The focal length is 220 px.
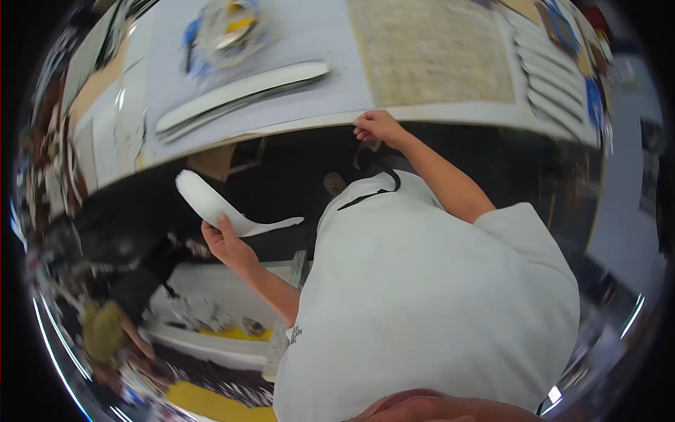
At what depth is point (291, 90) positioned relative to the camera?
0.498 m

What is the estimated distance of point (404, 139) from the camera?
43.1cm

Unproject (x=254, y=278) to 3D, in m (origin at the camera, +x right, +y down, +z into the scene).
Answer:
(-0.162, 0.136, 0.358)

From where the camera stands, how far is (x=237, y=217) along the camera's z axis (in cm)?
36.2

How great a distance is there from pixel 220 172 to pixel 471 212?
0.921m

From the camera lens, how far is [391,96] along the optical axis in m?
0.529

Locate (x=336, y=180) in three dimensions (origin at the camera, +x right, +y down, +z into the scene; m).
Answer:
(-0.040, -0.135, 1.257)

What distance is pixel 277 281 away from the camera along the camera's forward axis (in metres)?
0.401

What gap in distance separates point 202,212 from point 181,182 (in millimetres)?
99

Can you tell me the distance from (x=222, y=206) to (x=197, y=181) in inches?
3.36

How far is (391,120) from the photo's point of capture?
45.4 centimetres

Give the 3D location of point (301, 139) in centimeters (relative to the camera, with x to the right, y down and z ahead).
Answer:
(-47.2, -72.7, 233.9)

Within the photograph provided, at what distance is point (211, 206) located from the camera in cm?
33.1

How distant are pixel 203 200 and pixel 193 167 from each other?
2.260 ft

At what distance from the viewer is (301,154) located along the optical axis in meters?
2.359

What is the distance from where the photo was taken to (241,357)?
591mm
